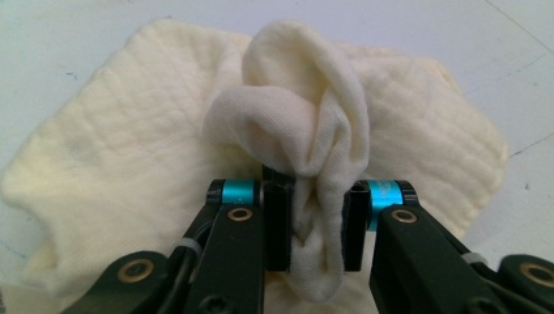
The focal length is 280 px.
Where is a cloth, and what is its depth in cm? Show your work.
Position in the image: (135, 153)
Edge pixels: (9, 166), (503, 166)
Apparent size = 503 − 9 = 494 px
Physical size ≈ 17.0 cm
Distance from the camera = focal length × physical size / apparent size = 280 × 17.0 / 494 = 9.6 cm
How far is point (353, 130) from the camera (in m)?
0.08
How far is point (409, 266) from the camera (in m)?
0.06
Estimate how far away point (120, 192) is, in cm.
9.5
